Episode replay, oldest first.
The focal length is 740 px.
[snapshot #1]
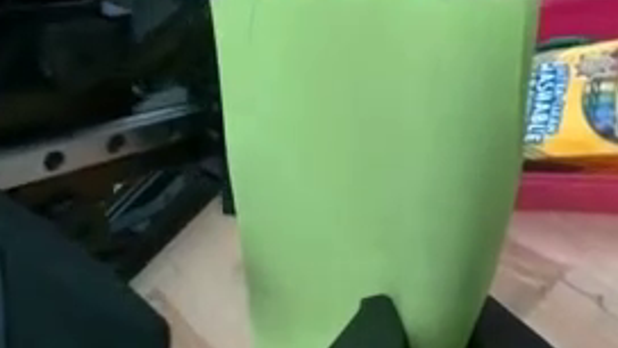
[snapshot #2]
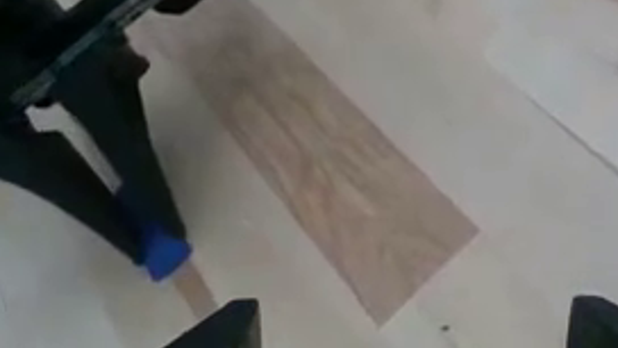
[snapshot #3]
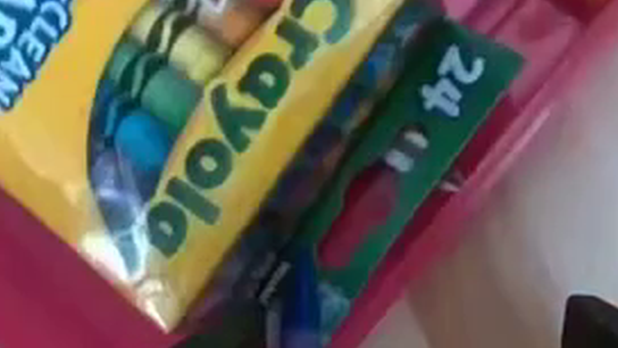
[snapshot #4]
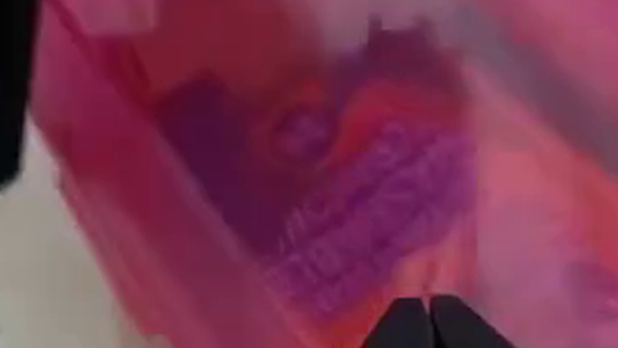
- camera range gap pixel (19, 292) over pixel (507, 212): 44 mm
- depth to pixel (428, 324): 93 mm
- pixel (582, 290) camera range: 162 mm
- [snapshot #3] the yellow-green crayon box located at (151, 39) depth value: 124 mm
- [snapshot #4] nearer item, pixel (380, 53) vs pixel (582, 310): Pixel (582, 310)
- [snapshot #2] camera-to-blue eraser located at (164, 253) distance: 304 mm
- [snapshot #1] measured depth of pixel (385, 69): 95 mm
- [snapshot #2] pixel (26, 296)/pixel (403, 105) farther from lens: Pixel (26, 296)
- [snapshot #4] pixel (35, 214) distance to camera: 229 mm
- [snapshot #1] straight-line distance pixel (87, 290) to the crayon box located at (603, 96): 314 mm
